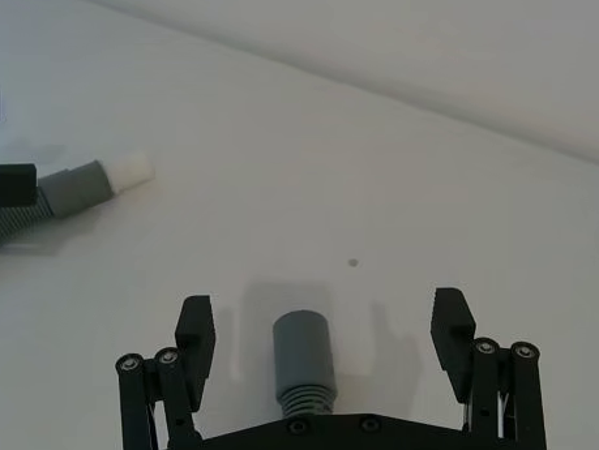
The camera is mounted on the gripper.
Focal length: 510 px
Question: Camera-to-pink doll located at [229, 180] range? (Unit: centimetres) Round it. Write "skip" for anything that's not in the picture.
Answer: skip

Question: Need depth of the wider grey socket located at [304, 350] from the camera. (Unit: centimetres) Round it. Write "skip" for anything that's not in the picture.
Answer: approx. 21 cm

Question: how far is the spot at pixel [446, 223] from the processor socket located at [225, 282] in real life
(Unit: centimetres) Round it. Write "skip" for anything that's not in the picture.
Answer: skip

